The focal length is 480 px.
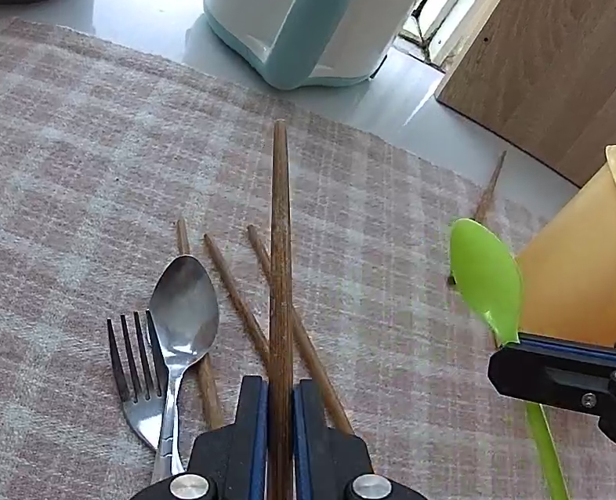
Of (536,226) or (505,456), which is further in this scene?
(536,226)

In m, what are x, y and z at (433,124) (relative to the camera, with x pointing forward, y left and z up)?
(0.438, -0.119, 0.119)

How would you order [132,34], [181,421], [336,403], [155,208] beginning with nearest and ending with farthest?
[181,421], [336,403], [155,208], [132,34]

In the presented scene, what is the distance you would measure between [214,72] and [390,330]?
0.225 m

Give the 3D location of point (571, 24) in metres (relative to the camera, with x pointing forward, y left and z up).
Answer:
(0.395, -0.268, 0.227)

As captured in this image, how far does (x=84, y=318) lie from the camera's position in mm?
200

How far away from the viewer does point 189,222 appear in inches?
10.04

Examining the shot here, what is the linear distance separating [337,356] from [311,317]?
0.083 feet

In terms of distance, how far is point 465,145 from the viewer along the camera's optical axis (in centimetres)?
44.2

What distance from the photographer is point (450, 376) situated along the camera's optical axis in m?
0.272

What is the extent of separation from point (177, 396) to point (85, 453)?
0.160 feet

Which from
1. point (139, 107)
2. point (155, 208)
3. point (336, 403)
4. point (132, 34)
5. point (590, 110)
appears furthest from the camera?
point (590, 110)

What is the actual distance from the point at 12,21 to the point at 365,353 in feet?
1.128

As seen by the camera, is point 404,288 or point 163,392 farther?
point 404,288

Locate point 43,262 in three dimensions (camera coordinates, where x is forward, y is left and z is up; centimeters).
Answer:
(20.5, 12.5, -0.5)

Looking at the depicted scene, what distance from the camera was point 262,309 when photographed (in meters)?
0.244

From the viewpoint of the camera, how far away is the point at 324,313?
260 millimetres

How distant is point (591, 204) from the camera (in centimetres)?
24.6

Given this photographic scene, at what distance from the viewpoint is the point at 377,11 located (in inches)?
12.87

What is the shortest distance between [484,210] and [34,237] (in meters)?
0.330

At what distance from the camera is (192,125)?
297mm

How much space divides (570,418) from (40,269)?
1.145 ft

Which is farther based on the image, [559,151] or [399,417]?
[559,151]
